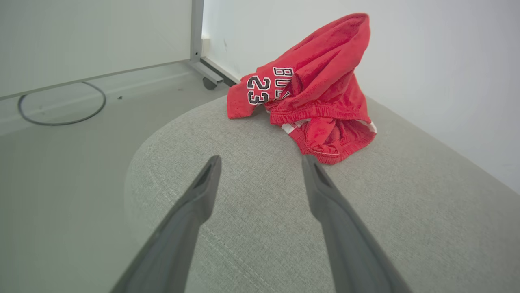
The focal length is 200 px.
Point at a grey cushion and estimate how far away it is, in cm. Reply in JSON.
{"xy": [437, 210], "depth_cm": 25.7}
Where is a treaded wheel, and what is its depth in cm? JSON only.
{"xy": [210, 86], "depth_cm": 98.4}
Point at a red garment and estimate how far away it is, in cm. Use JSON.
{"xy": [306, 88], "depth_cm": 24.4}
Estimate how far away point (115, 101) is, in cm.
81.1
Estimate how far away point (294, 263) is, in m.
0.193
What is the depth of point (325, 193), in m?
0.083
